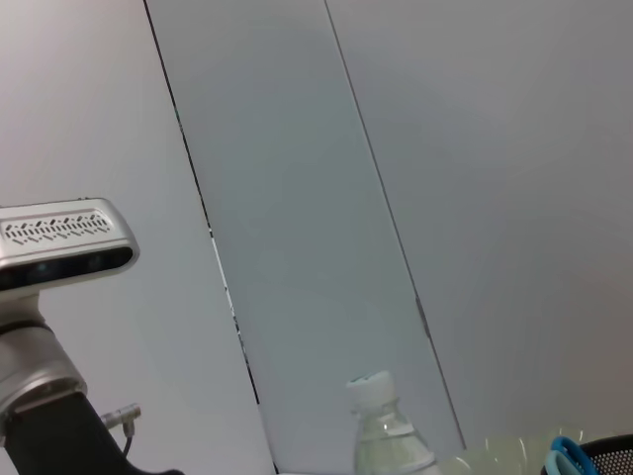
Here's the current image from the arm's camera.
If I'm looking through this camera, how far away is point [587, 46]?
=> ~0.506 m
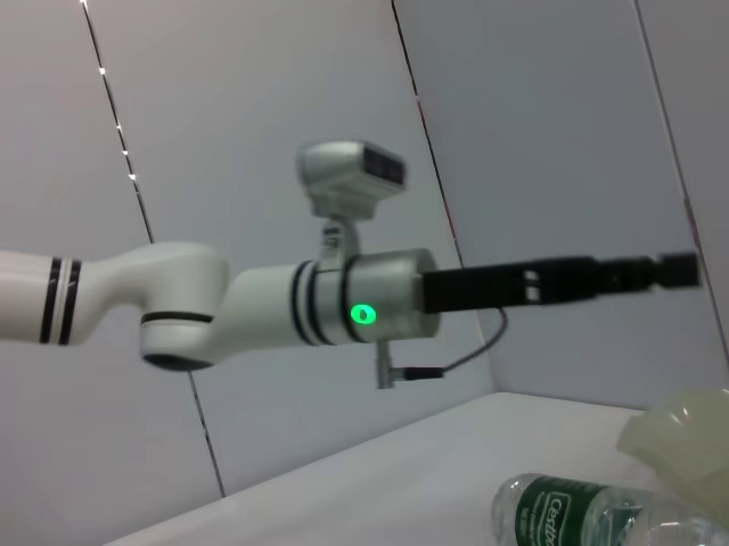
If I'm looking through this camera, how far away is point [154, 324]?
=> ~0.474 m
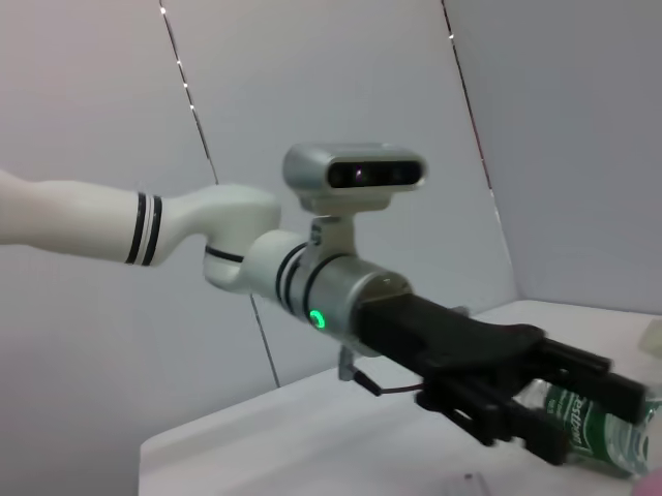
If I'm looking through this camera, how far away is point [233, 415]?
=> ~0.817 m
